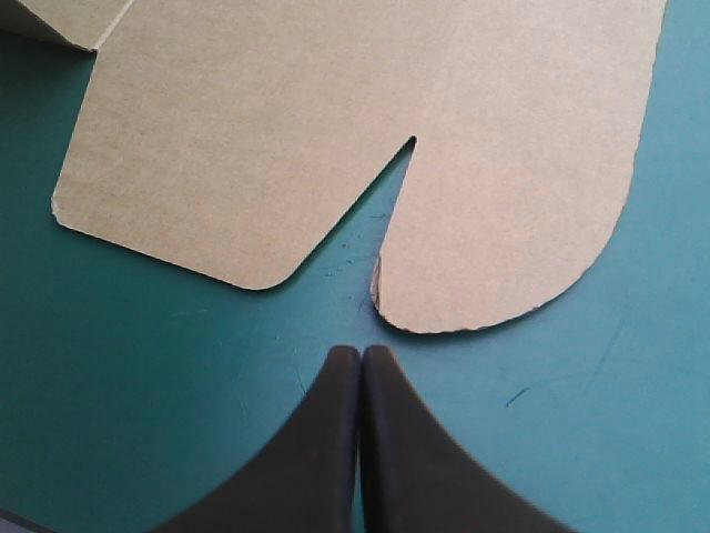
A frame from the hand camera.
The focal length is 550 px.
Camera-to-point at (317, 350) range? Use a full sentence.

The camera is separated from the point at (317, 350) by 8.8 inches.

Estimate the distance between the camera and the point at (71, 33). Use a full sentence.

The distance from the camera to the point at (71, 33) comes out to 11.0 inches.

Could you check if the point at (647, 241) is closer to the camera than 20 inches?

Yes

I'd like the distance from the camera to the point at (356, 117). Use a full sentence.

The scene depth at the point at (356, 117) is 10.2 inches.

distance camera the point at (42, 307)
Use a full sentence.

The estimated depth of the point at (42, 307) from the camera is 9.3 inches.

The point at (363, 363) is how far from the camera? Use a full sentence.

From where the picture was taken, the point at (363, 363) is about 4.2 inches away.

